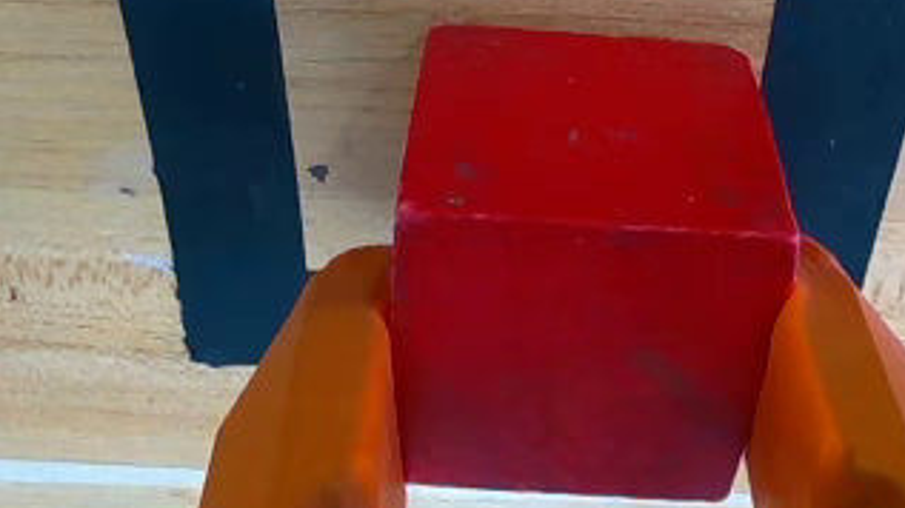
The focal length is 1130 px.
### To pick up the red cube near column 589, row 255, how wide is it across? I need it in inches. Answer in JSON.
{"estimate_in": 1.6}

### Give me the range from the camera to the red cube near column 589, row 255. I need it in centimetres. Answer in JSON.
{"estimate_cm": 11.5}

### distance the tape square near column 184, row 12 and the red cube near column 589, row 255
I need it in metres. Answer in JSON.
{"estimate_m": 0.064}

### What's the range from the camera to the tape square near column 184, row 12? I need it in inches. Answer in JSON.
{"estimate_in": 5.6}

